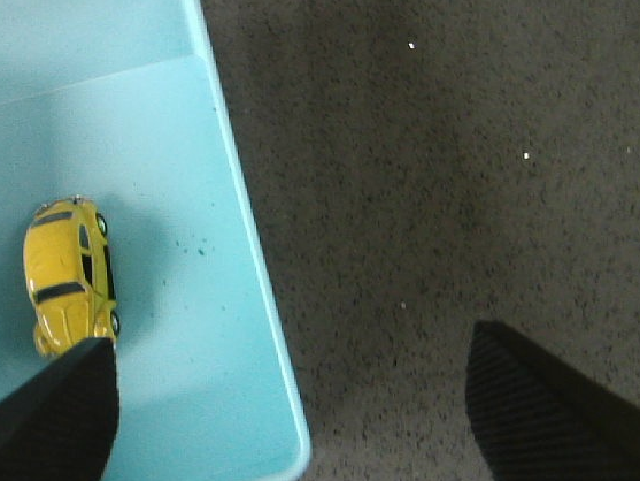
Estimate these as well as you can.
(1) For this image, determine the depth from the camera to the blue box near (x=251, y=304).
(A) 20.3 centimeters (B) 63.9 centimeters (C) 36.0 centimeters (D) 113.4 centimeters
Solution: C
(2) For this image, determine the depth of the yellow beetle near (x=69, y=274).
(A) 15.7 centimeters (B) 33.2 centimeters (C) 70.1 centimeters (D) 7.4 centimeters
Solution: B
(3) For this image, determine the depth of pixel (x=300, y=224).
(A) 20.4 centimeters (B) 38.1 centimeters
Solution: B
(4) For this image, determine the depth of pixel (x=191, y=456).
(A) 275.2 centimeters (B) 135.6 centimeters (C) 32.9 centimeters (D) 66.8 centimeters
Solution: C
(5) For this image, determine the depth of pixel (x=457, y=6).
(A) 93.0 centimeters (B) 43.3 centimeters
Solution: B
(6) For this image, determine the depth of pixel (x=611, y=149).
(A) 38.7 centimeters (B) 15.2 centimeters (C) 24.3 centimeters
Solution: A
